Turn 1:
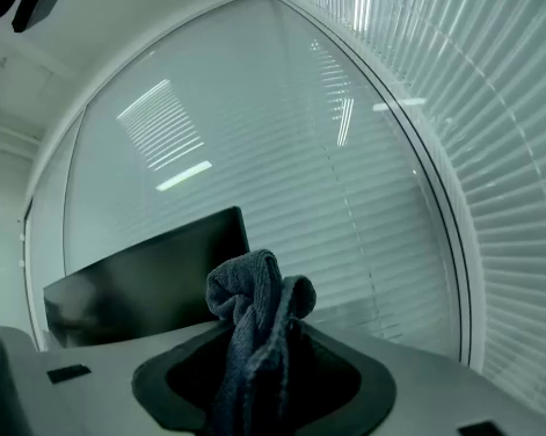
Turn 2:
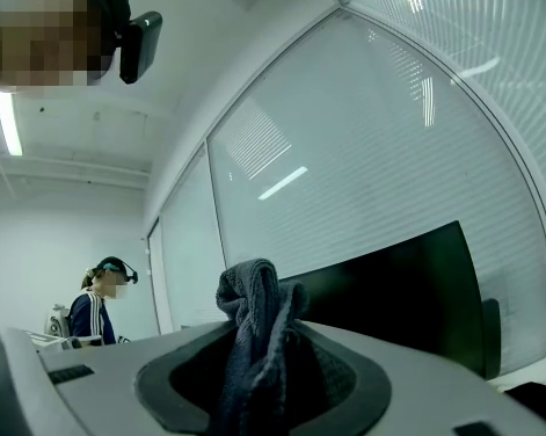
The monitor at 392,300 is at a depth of thirty centimetres.
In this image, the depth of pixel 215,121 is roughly one hundred seventeen centimetres.
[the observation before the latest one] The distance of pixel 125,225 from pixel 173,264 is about forty-two centimetres.
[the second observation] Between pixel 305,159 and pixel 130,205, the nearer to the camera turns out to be pixel 305,159.
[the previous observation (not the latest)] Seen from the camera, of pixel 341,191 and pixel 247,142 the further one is pixel 247,142.
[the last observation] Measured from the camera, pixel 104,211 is two hundred thirteen centimetres away.
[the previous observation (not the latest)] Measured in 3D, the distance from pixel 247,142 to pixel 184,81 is thirty-eight centimetres.
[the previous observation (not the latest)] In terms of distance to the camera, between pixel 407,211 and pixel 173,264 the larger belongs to pixel 407,211.
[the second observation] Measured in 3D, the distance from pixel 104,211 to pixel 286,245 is three hundred ten centimetres.
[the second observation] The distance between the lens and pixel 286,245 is seventy-one centimetres.
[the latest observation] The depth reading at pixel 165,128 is two hundred ten centimetres.
